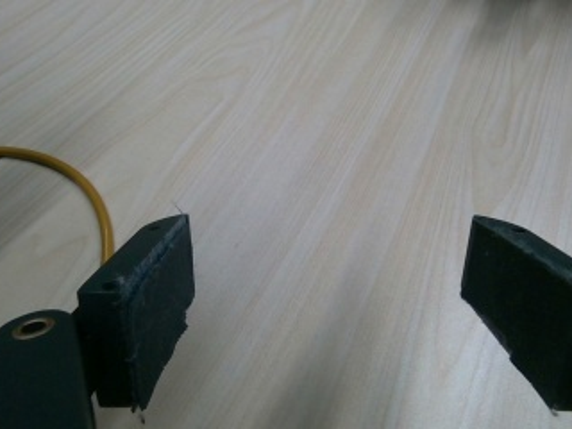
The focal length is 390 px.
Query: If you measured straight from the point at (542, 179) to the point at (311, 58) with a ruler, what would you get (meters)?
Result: 0.160 m
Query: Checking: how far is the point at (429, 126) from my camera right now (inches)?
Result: 8.9 in
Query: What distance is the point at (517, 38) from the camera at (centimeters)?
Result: 27.7 cm
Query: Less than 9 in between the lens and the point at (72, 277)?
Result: yes
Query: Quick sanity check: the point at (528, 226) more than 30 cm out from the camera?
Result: no
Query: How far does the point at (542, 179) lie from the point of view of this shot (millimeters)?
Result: 206 mm
